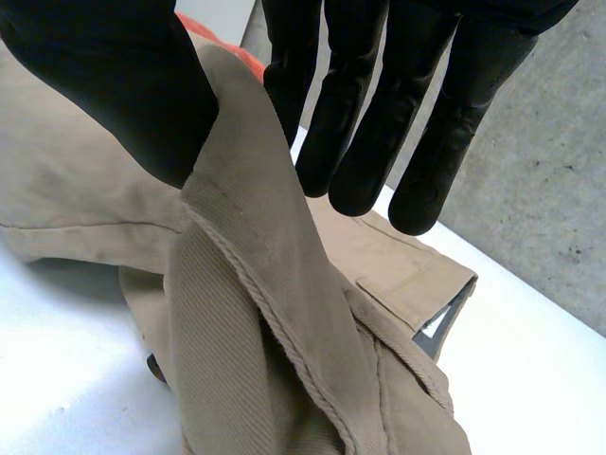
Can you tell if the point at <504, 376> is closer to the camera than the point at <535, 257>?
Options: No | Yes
Yes
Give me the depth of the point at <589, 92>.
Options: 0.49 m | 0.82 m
0.49 m
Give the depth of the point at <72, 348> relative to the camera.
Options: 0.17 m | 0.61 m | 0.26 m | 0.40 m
0.17 m
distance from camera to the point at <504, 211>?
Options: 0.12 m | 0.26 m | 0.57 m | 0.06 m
0.57 m
